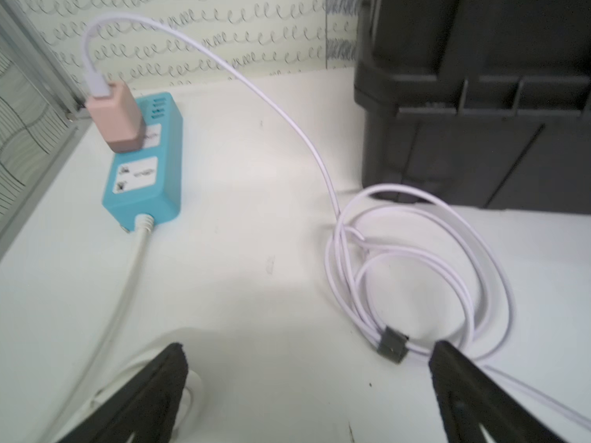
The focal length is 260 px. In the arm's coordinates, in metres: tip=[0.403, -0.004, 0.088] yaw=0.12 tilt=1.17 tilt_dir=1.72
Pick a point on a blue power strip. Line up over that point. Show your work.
Blue power strip: pixel (143, 186)
Going straight down, the gripper lands at: (319, 388)
Error right in the picture ≈ -0.139 m
Error up in the picture ≈ 0.130 m
Picture right, in the arm's axes = (cos(yaw), sin(yaw)) = (cos(0.12), sin(0.12)) = (0.993, 0.120)
Picture up, in the arm's axes = (-sin(yaw), cos(yaw)) = (-0.120, 0.993)
Move = error right × picture right + error up × picture up = -0.139 × (0.993, 0.120) + 0.130 × (-0.120, 0.993) = (-0.154, 0.112) m
Target = tip + move = (0.403, -0.004) + (-0.154, 0.112) = (0.249, 0.108) m
Length of the move = √((-0.154)² + 0.112²) = 0.190 m
Lined up before moving (within 0.02 m)? 0.190 ≥ 0.02, so no
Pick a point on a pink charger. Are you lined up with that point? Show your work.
Pink charger: pixel (114, 111)
Going straight down, the gripper lands at: (319, 388)
Error right in the picture ≈ -0.159 m
Error up in the picture ≈ 0.172 m
Picture right, in the arm's axes = (cos(yaw), sin(yaw)) = (cos(0.12), sin(0.12)) = (0.993, 0.120)
Picture up, in the arm's axes = (-sin(yaw), cos(yaw)) = (-0.120, 0.993)
Move = error right × picture right + error up × picture up = -0.159 × (0.993, 0.120) + 0.172 × (-0.120, 0.993) = (-0.179, 0.152) m
Target = tip + move = (0.403, -0.004) + (-0.179, 0.152) = (0.224, 0.148) m
Length of the move = √((-0.179)² + 0.152²) = 0.235 m
Lined up (within 0.02 m)? 0.235 ≥ 0.02, so no
